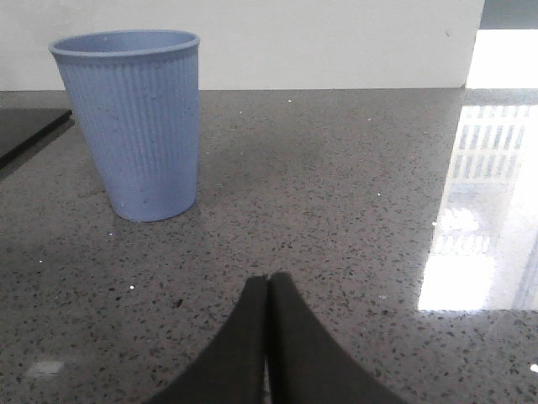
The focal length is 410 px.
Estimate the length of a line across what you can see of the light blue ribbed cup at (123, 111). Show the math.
Physical size ≈ 12.3 cm
Edges: (123, 31), (123, 217)
Apparent size = 217 - 31 = 186 px
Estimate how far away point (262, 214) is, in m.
0.28
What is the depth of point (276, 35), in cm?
51.3
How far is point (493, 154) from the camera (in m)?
0.35
